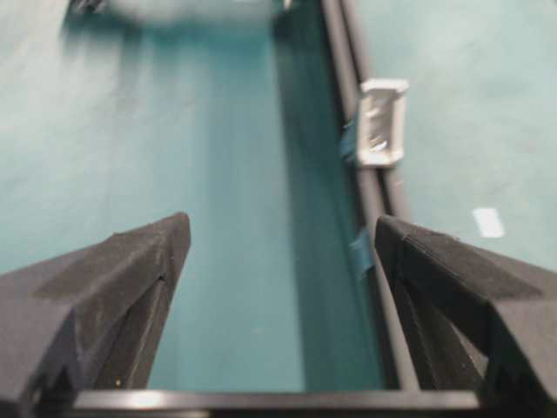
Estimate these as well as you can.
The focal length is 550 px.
1. Tell me the distance from the viewpoint to pixel (348, 349). Answer in a sentence.
I'd estimate 23.8 centimeters.
2. Tell me the distance from the viewpoint to pixel (393, 222). Answer in a sentence.
I'd estimate 15.3 centimeters.
3. Tell me the distance from the viewpoint to pixel (252, 386). Answer in a sentence.
I'd estimate 22.4 centimeters.
4. Tell me the distance from the viewpoint to pixel (75, 80). Answer in a sentence.
I'd estimate 32.1 centimeters.
5. Tell me the distance from the viewpoint to pixel (119, 255). Answer in a sentence.
I'd estimate 12.1 centimeters.
